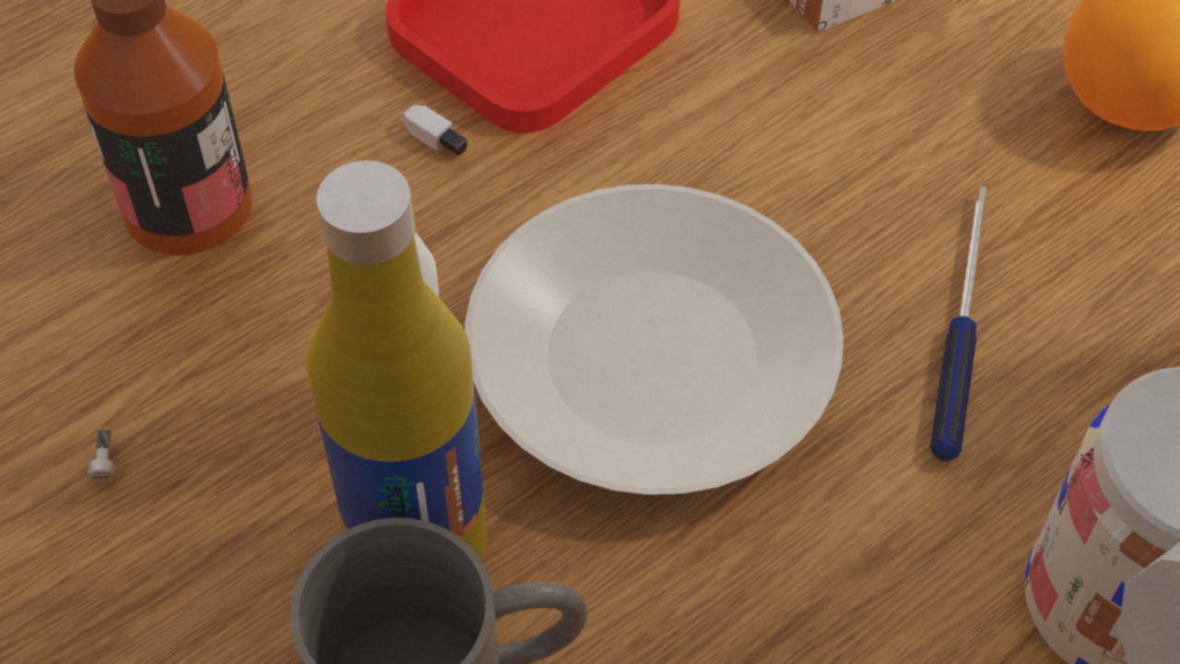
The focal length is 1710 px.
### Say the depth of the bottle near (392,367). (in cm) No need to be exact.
60 centimetres

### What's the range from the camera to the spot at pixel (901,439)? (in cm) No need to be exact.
77 centimetres

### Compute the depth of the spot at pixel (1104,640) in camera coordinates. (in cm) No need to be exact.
67 centimetres

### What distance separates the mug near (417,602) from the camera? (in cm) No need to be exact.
70 centimetres

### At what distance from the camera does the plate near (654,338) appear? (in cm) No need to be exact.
80 centimetres

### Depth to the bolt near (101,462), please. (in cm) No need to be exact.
75 centimetres

